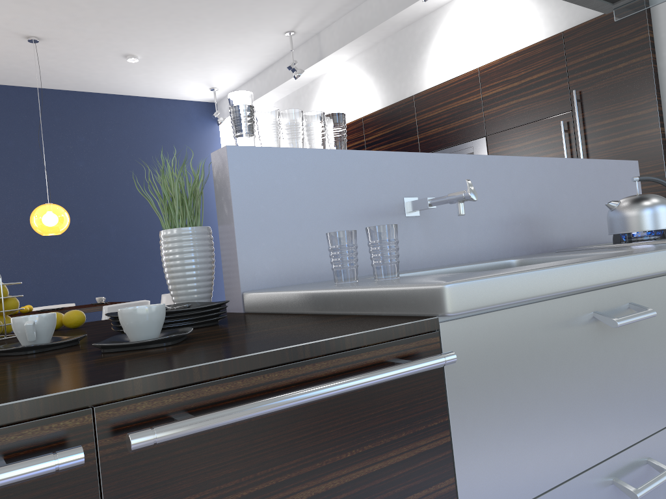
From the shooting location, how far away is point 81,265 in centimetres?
728

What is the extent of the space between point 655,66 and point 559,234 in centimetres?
221

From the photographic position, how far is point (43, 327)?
1079 millimetres

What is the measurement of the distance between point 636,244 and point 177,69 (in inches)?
246

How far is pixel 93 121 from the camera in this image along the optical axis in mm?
7505

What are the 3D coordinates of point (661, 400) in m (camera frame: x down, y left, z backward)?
(0.36, -0.77, -1.35)

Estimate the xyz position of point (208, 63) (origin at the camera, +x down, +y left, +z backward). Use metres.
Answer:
(-2.24, 1.50, -6.93)

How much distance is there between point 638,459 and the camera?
50.2 inches

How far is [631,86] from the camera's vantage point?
3.93 metres

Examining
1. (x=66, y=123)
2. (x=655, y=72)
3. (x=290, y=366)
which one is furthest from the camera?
(x=66, y=123)

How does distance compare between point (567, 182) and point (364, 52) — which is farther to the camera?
point (364, 52)

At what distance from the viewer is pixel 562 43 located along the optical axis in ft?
14.2

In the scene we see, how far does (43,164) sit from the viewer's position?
7.12 m

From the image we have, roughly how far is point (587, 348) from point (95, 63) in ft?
21.9

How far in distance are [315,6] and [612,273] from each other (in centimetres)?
516

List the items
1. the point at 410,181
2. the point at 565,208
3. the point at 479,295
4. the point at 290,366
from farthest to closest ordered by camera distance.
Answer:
the point at 565,208, the point at 410,181, the point at 479,295, the point at 290,366

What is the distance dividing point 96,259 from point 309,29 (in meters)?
3.91

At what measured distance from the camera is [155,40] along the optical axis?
6116mm

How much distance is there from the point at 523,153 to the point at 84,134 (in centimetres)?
553

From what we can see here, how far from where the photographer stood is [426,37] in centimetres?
549

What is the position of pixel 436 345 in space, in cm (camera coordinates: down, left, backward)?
(16, -17, -94)

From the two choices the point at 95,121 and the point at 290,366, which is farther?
the point at 95,121

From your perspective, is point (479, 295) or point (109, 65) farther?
point (109, 65)
